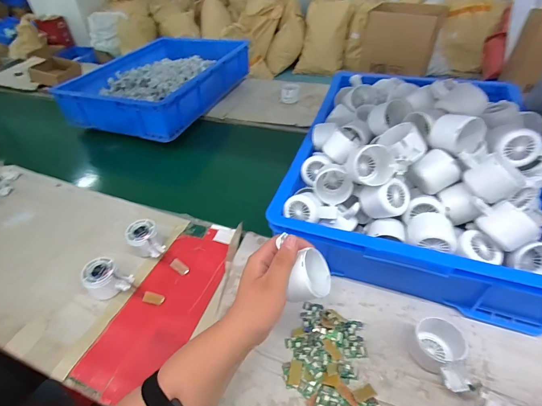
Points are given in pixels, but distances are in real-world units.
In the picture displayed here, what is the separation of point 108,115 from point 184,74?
0.997 feet

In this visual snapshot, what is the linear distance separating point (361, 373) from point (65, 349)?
1.482 ft

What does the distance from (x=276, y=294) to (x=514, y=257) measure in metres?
0.33

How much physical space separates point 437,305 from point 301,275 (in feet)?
0.94

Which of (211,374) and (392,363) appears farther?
(392,363)

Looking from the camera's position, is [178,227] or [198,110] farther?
[198,110]

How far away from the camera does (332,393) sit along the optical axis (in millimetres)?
412

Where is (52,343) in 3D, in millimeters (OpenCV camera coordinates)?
(-352, 226, 476)

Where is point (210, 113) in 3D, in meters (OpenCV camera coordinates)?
(-0.200, -0.292, 1.011)

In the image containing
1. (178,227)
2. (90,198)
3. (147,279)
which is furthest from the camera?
(90,198)

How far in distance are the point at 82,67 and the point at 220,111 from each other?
851mm

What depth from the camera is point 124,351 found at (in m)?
0.46

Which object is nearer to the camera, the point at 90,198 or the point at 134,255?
the point at 134,255

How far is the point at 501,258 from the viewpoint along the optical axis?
45.3cm

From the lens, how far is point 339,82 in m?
0.88

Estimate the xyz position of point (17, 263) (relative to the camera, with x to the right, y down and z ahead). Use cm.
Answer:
(-51.7, 12.4, 59.6)

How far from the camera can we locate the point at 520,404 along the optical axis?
41.0 cm

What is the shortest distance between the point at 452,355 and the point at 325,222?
0.804 feet

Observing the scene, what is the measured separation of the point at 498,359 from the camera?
453 mm

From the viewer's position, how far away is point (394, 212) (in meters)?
0.48

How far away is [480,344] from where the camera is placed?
18.37 inches

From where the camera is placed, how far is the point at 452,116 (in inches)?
18.82

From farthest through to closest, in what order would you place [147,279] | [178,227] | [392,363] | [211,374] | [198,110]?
[198,110], [178,227], [147,279], [392,363], [211,374]
